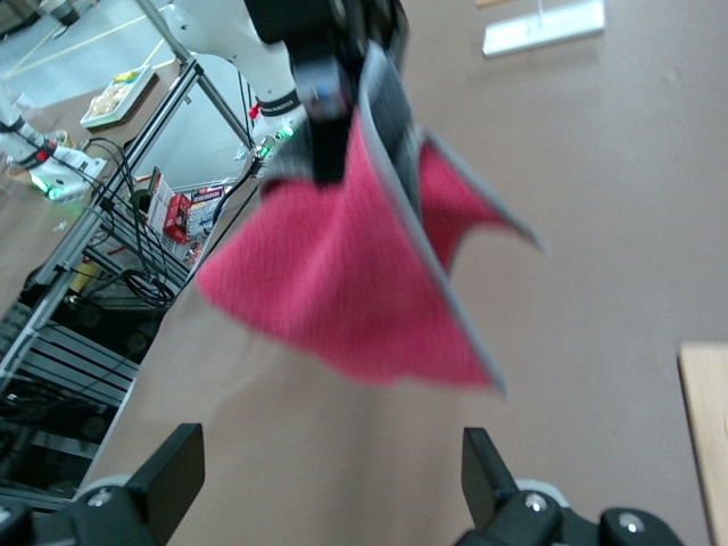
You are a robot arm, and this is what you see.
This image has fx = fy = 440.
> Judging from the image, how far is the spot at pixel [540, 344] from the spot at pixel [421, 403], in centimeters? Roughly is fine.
17 centimeters
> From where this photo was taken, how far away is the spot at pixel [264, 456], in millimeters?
623 millimeters
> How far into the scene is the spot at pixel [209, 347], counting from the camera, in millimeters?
780 millimeters
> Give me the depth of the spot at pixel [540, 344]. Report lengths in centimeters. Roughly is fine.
56 centimeters
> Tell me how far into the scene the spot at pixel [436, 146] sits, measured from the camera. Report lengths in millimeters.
199 millimeters
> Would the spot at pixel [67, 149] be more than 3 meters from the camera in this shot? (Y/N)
N
